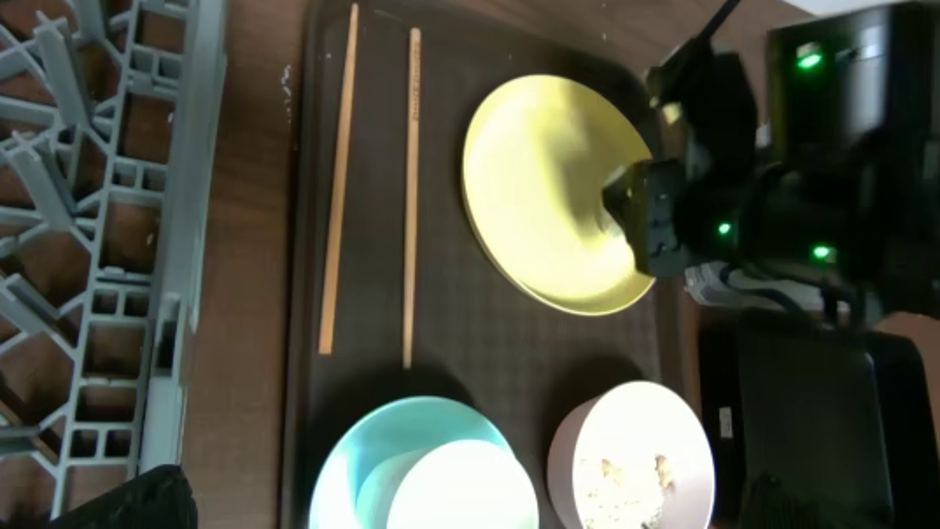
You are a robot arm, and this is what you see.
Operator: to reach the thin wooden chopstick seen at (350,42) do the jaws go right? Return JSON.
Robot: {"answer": false}
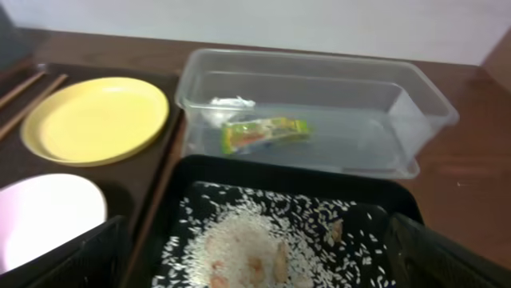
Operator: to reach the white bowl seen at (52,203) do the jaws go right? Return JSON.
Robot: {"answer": false}
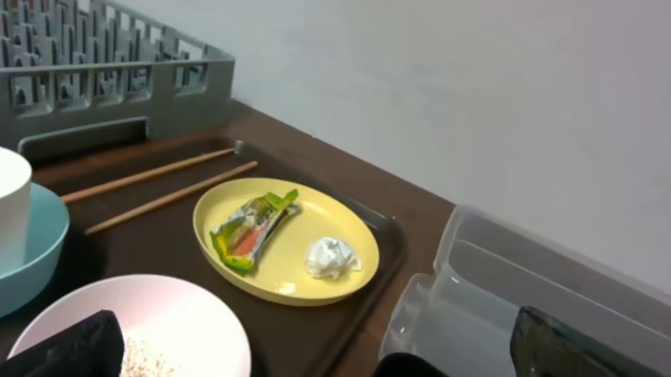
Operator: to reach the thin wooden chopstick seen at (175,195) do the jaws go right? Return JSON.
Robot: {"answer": false}
